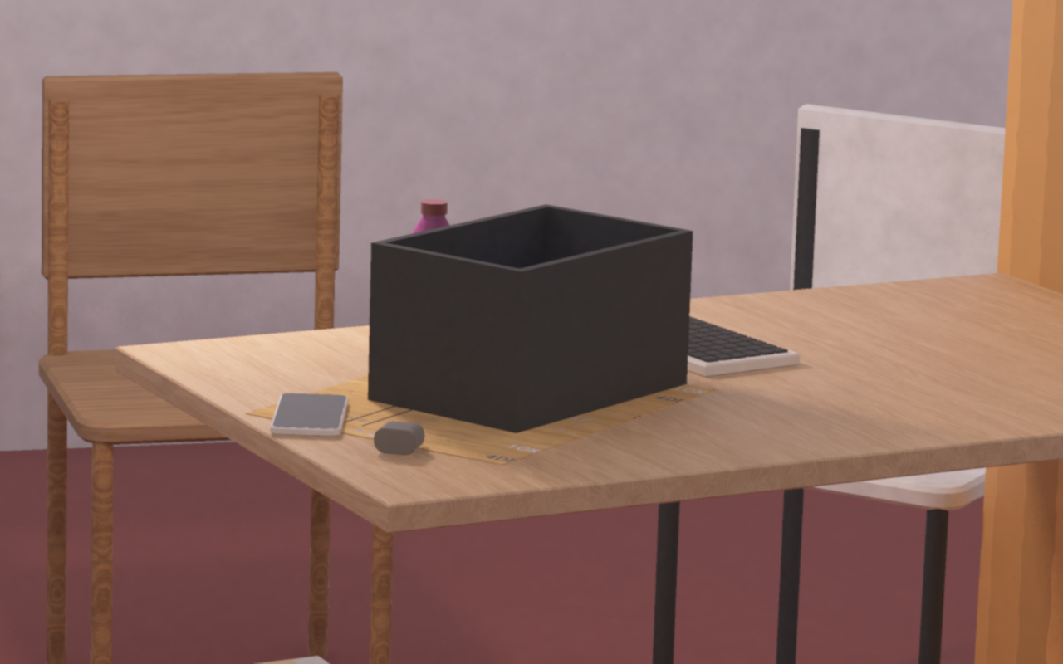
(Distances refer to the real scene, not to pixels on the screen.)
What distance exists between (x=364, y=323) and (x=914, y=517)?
104.1cm

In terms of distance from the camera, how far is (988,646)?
5.090 meters

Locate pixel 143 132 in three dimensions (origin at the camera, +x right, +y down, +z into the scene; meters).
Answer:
(-0.538, -0.277, 5.578)

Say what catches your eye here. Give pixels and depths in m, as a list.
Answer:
- plug (399, 437): 4.033 m

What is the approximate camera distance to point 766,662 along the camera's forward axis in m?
5.849

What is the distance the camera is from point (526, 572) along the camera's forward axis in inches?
246.67

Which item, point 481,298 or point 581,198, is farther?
point 581,198

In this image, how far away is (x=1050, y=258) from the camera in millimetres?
4901

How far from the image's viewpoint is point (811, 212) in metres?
5.506

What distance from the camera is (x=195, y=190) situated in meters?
5.617

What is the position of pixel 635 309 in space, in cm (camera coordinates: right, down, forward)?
(11.0, -2.4, 426.8)

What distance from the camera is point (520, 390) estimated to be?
13.545 ft

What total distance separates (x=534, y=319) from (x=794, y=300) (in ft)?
2.431

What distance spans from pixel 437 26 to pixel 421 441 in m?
2.941

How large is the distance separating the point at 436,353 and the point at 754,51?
2.988 metres

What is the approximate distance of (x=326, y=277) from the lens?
5.683m

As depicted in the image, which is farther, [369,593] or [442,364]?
[369,593]

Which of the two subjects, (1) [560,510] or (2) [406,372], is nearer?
(1) [560,510]
